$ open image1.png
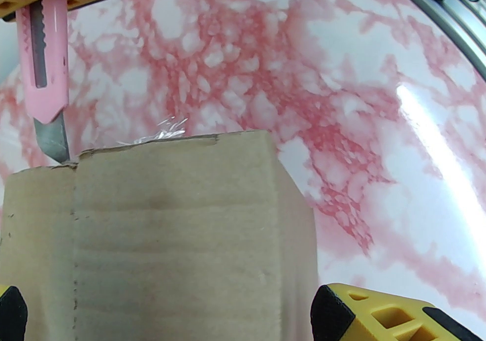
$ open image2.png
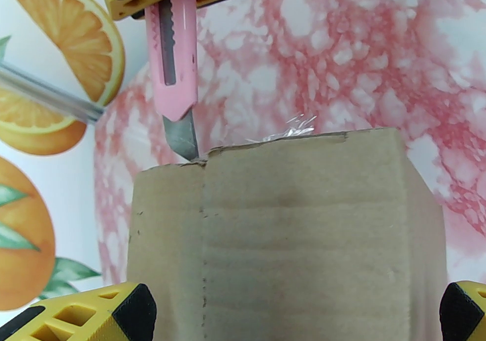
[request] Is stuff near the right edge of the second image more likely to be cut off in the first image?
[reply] no
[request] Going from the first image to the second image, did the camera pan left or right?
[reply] left
